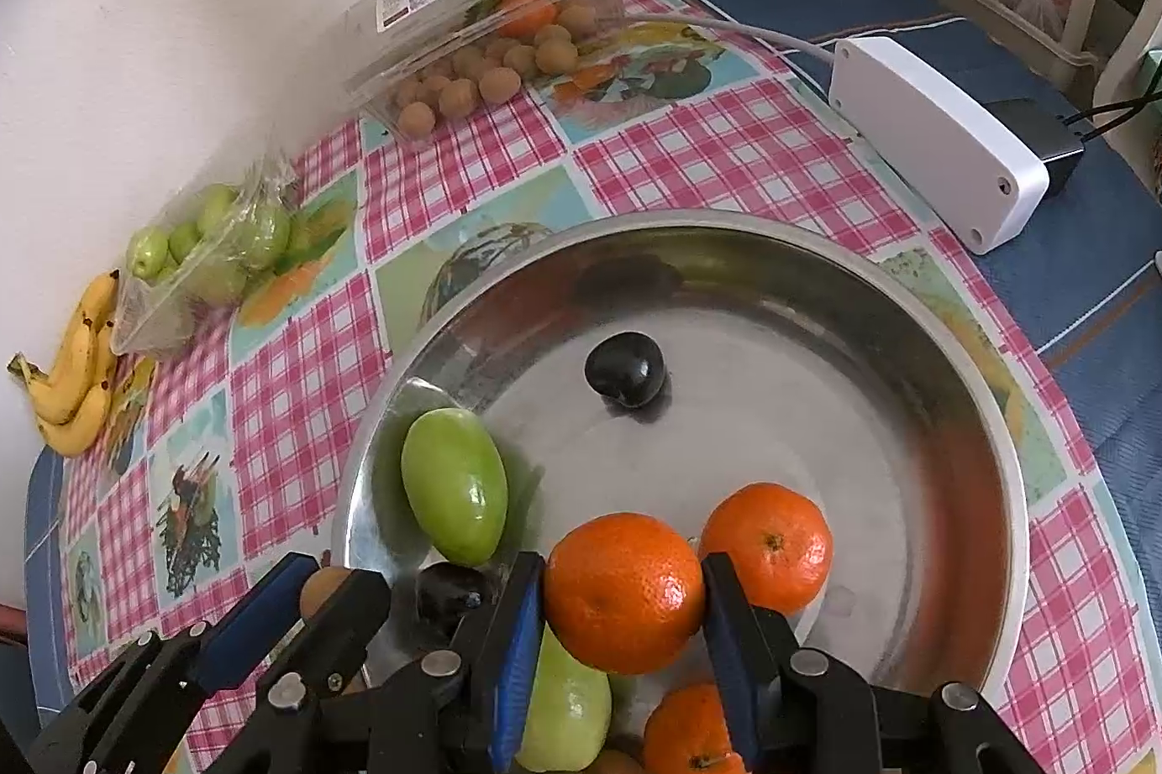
A rope from the camera is just long enough to reach the big green fruit at x=454, y=478. Would it reach the orange at x=622, y=591 too?
Answer:
Yes.
With depth measured from the camera, does `depth(the big green fruit at x=454, y=478) > depth(the orange at x=622, y=591)` hold?
Answer:
Yes.
